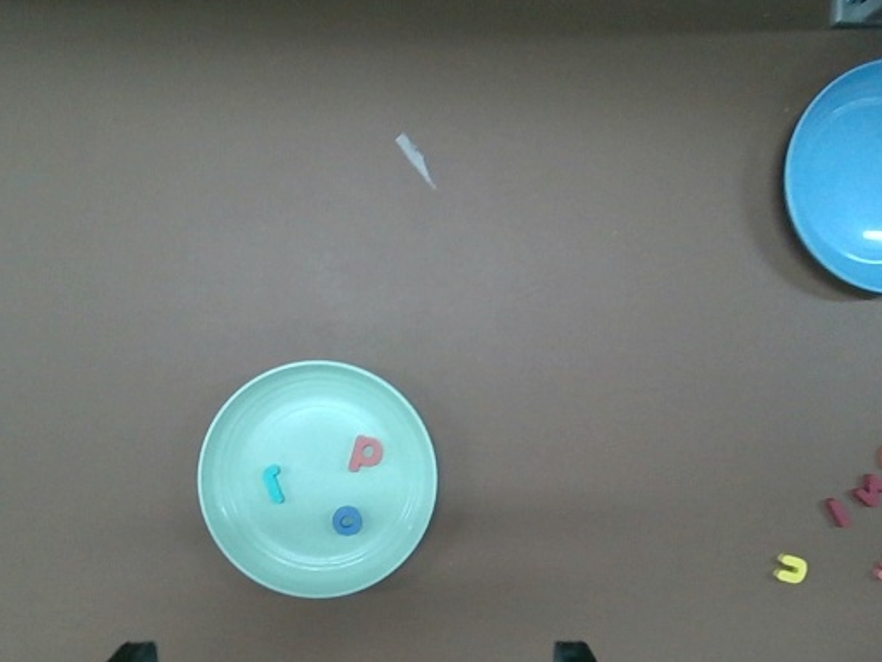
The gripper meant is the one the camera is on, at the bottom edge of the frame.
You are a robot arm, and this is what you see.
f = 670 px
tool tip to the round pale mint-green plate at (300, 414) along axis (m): 0.41
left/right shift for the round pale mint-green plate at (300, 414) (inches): left by 3
